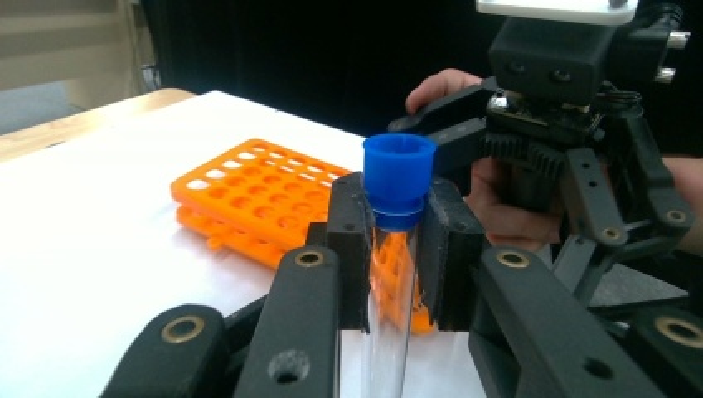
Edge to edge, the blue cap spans 17 mm.
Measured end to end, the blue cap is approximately 27 mm.
